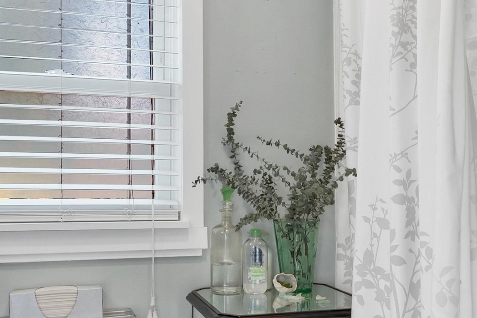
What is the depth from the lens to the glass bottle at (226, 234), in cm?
170.4
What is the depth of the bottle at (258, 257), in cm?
169.3
